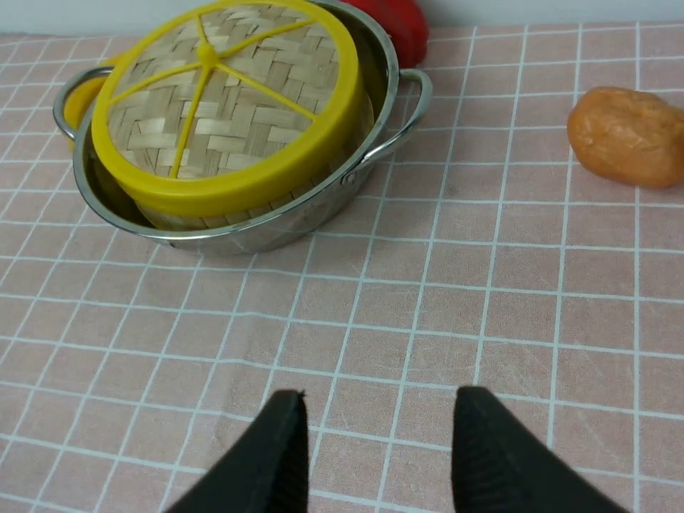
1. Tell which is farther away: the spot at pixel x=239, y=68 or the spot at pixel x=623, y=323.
The spot at pixel x=239, y=68 is farther.
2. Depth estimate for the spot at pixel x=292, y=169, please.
Roughly 46.8 centimeters from the viewpoint.
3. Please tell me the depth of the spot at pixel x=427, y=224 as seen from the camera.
The spot at pixel x=427, y=224 sits about 51.0 centimeters away.
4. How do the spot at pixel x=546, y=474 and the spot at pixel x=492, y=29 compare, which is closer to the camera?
It's the spot at pixel x=546, y=474.
